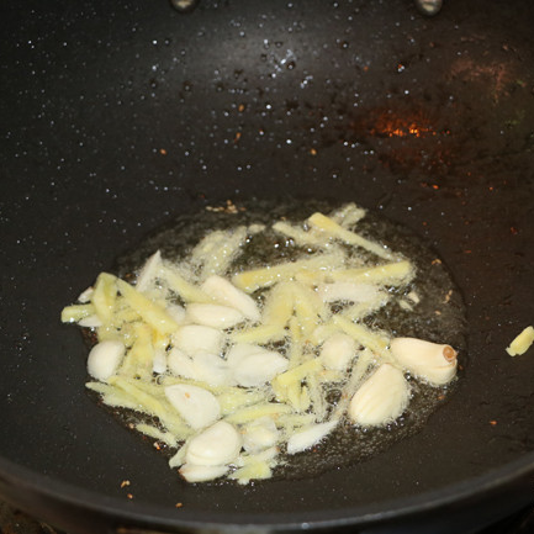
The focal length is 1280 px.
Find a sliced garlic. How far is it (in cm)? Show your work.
Position in the image: (426, 359)
Edges: (390, 344), (455, 371)
Size in the image = √((455 − 390)² + (371 − 344)²) = 70 px
Real size ≈ 2.6 cm
Depth = focal length × real size ÷ size in the image = 1280 × 2.6 ÷ 70 = 47.5 cm
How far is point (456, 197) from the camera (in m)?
0.526
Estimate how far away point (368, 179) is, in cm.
53.8
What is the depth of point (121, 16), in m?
0.522
